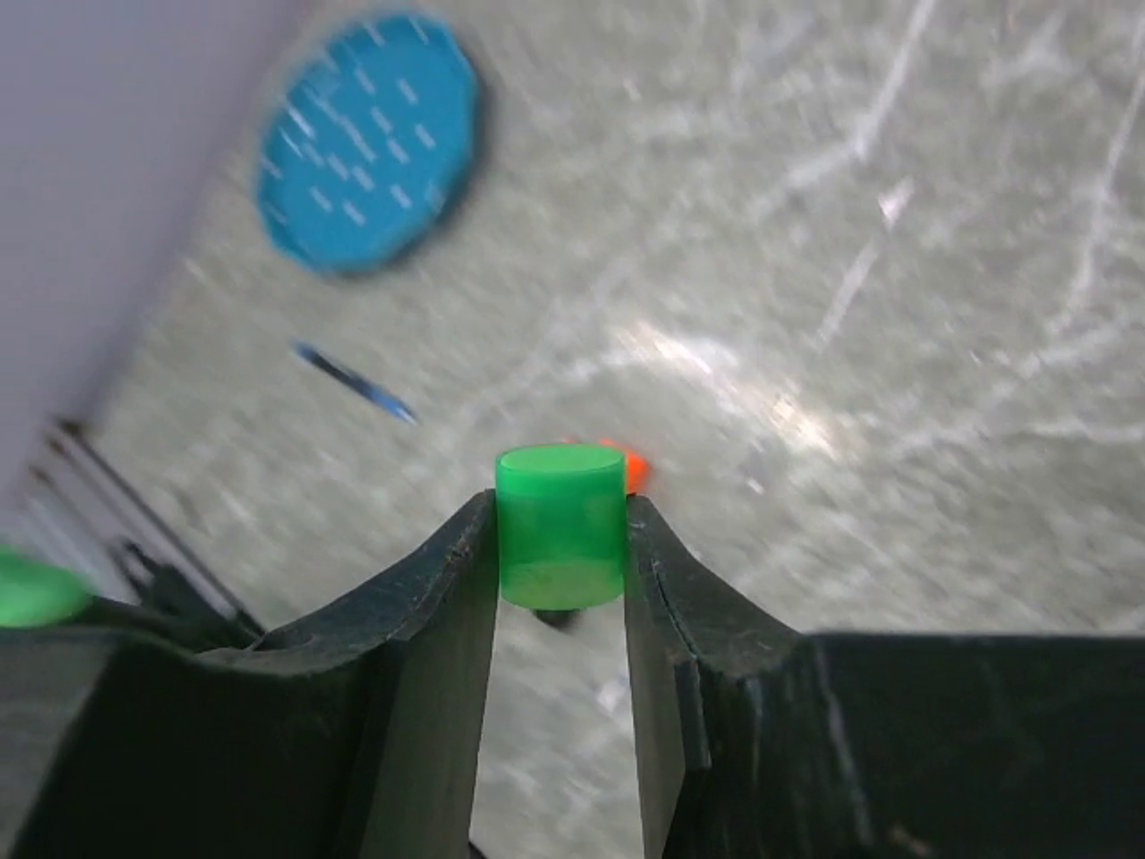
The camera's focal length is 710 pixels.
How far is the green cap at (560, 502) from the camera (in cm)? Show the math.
True size ≈ 3.3 cm
Opposite edges: (559, 444), (564, 609)
Size in the image = √((564 - 559)² + (609 - 444)²) = 165 px
Distance = focal length · true size / size in the image = 710 · 3.3 / 165 = 14.2 cm
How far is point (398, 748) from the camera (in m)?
0.066
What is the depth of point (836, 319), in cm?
36.2
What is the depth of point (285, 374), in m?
0.516
